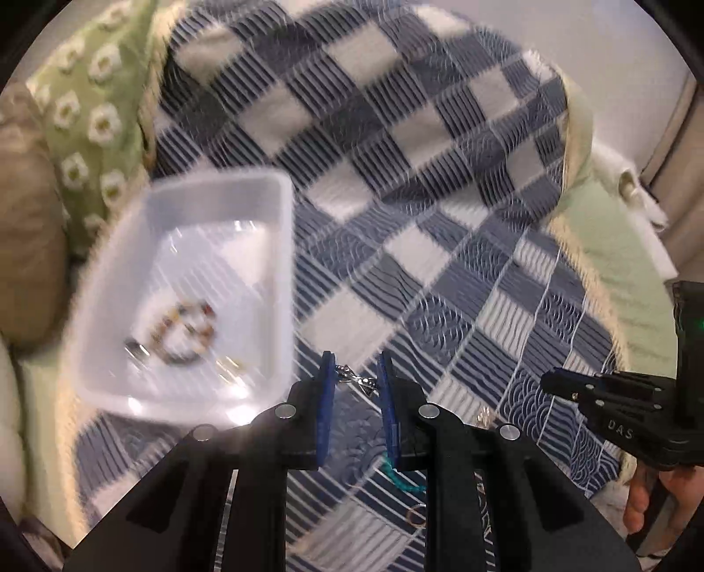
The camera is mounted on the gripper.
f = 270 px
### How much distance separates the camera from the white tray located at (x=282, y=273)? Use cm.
Approximately 21.4 centimetres

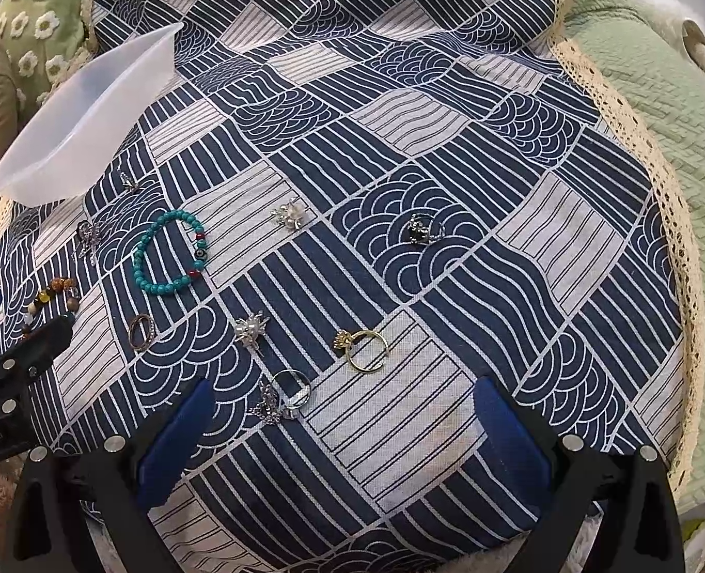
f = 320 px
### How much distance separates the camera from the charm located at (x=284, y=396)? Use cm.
Approximately 14.6 centimetres

